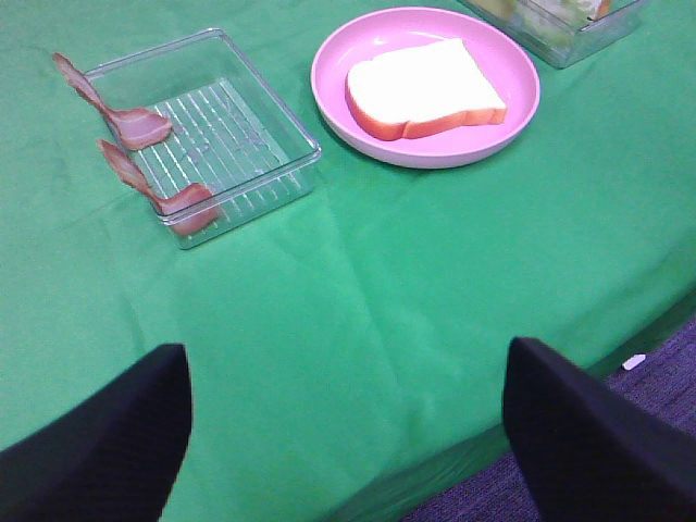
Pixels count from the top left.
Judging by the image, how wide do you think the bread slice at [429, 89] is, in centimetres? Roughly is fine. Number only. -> 13
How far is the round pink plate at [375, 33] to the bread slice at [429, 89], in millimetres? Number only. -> 106
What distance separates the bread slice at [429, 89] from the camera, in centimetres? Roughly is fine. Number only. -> 49
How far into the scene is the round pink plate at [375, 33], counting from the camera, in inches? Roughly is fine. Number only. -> 22
